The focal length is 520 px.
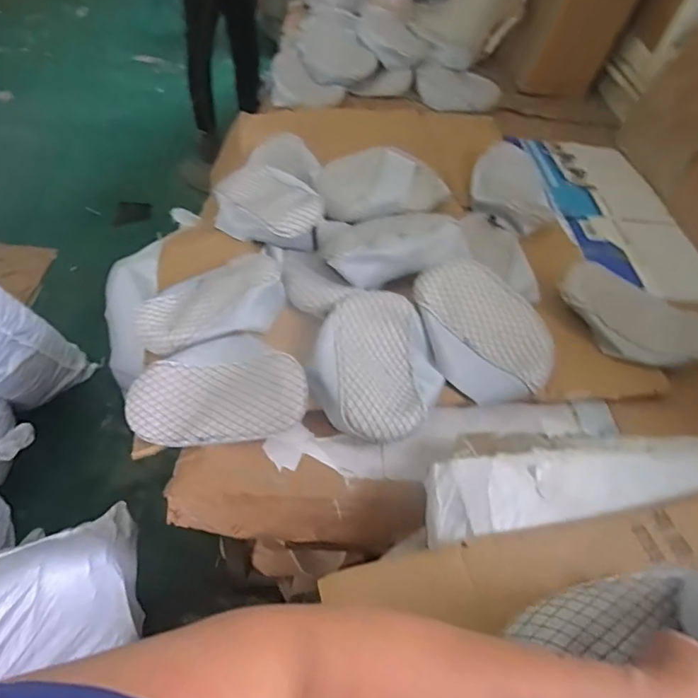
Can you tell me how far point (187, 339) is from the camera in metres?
0.96

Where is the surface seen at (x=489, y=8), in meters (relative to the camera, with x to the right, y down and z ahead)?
(0.487, -1.193, 1.832)

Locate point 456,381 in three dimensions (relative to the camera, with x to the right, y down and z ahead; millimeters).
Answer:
(191, 58, 944)

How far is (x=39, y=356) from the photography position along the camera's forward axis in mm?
1439

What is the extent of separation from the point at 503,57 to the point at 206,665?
6.843 ft

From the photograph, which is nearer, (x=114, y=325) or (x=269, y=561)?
(x=269, y=561)

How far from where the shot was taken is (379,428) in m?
0.84

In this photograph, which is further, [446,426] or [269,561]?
[269,561]

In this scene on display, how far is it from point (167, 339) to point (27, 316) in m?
0.65

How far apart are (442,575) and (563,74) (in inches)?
65.59

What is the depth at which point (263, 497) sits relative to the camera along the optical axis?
824 millimetres

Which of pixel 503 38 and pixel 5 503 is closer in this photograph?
pixel 5 503

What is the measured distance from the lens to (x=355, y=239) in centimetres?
114.2

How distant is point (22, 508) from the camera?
139.4 centimetres

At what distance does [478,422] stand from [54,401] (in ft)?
4.43

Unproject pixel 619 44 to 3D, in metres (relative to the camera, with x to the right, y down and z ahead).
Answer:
(0.844, -0.952, 1.666)

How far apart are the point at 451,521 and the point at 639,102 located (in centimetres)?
146.3

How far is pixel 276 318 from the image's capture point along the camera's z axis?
3.284 feet

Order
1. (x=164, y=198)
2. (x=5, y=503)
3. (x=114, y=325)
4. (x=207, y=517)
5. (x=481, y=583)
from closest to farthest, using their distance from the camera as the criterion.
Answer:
(x=481, y=583)
(x=207, y=517)
(x=5, y=503)
(x=114, y=325)
(x=164, y=198)

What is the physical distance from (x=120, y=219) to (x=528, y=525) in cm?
218.9

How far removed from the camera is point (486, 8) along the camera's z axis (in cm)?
184.1

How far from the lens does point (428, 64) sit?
5.757 feet

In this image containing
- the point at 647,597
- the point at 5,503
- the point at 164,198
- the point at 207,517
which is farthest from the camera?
the point at 164,198
